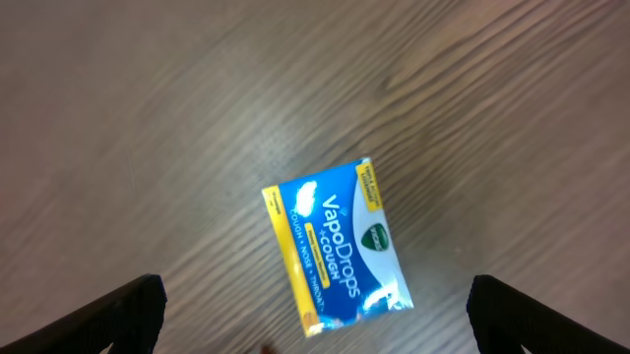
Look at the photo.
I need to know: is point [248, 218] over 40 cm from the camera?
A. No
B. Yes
A

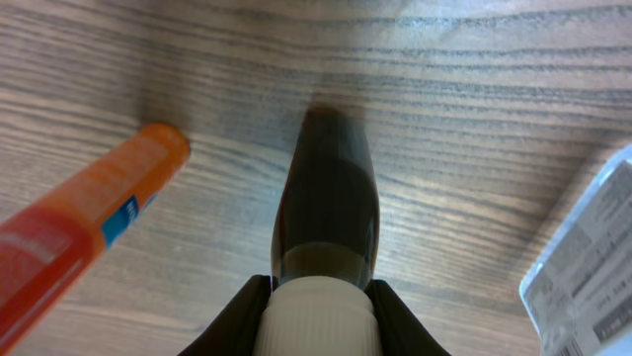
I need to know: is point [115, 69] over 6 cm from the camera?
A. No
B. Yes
B

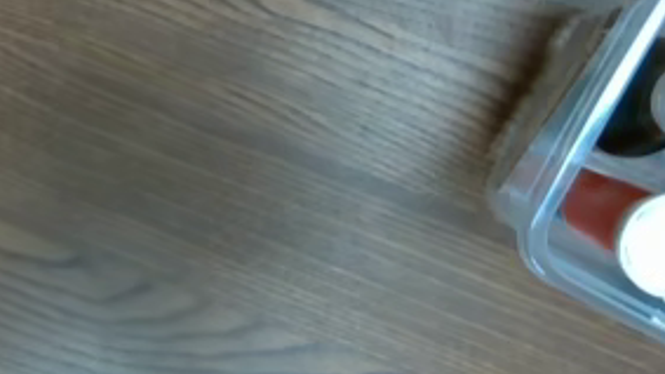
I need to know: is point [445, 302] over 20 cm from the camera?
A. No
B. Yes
B

